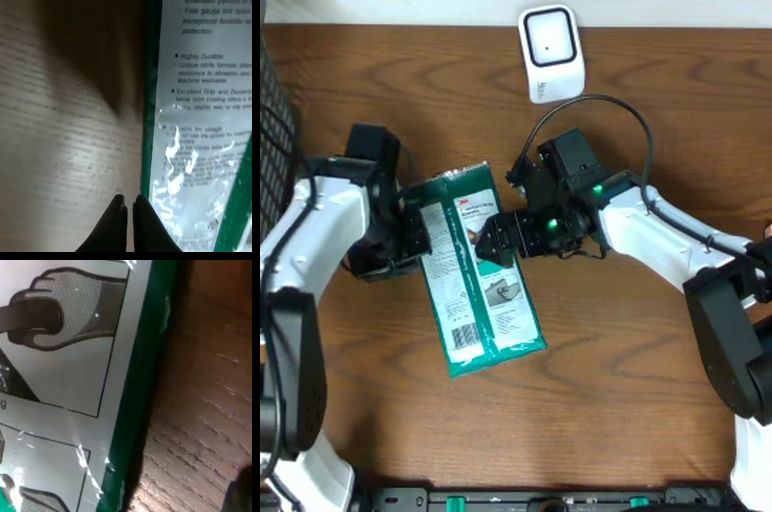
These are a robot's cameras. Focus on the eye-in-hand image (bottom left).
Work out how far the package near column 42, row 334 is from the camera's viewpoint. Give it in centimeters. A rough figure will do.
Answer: Around 11 cm.
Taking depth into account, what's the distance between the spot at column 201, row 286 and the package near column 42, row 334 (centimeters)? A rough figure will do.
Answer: Around 4 cm.
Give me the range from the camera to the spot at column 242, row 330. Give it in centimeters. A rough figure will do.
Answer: Around 10 cm.
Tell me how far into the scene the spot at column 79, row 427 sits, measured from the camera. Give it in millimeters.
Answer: Around 110 mm.
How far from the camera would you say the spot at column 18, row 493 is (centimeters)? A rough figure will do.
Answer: Around 11 cm.
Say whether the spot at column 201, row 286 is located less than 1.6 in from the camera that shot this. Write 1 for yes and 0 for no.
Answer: 0
